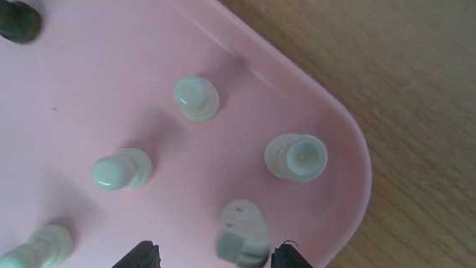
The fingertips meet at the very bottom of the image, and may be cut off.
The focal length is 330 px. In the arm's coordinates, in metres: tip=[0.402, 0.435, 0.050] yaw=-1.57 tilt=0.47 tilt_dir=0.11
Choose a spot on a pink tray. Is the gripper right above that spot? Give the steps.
Pink tray: at (47, 106)
Going straight down, the gripper lands at: (218, 262)
Gap right in the image ≈ -0.069 m
Gap up in the image ≈ 0.049 m
Image right, in the arm's axes = (cos(yaw), sin(yaw)) = (cos(-1.57), sin(-1.57)) = (0.001, -1.000)
Image up, in the arm's axes = (-sin(yaw), cos(yaw)) = (1.000, 0.001)
Move = gap right × image right + gap up × image up = -0.069 × (0.001, -1.000) + 0.049 × (1.000, 0.001) = (0.049, 0.069) m
Goal = tip + move = (0.402, 0.435) + (0.049, 0.069) = (0.451, 0.504) m
Distance to move = √(0.049² + 0.069²) = 0.085 m
Lined up (within 0.02 m)? 0.085 ≥ 0.02, so no
